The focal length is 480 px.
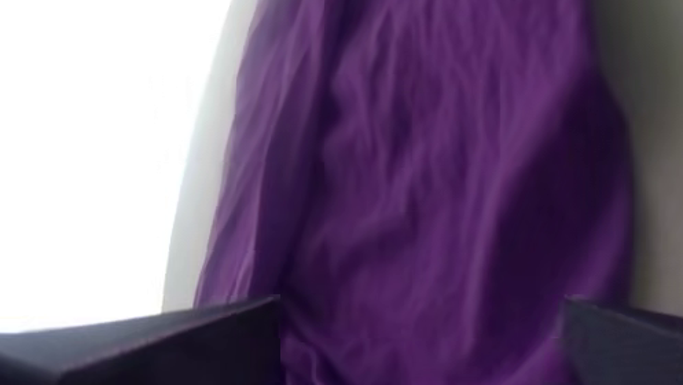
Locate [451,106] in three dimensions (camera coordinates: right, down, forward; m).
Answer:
(0.048, -0.038, 0.201)

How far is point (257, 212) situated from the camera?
280 millimetres

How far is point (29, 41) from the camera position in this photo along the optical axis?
1.802ft

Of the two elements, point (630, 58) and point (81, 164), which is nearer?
point (630, 58)

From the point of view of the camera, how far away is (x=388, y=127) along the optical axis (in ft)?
0.773

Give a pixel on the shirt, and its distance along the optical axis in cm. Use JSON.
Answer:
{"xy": [456, 154], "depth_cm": 19.5}

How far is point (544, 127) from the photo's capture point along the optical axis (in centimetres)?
14.3

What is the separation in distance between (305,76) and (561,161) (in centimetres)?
20.0

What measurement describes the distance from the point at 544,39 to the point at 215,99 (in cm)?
43.1

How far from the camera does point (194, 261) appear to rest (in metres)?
0.444

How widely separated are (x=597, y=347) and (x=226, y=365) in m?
0.075

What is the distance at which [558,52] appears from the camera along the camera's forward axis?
14.3 cm

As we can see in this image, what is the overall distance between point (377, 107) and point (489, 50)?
0.246ft

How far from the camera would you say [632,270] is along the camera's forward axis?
0.126 metres

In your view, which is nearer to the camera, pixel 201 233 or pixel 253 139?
pixel 253 139

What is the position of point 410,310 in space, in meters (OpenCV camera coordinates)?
(0.029, 0.050, 0.197)

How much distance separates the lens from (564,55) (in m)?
0.141

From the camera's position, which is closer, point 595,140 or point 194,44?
point 595,140
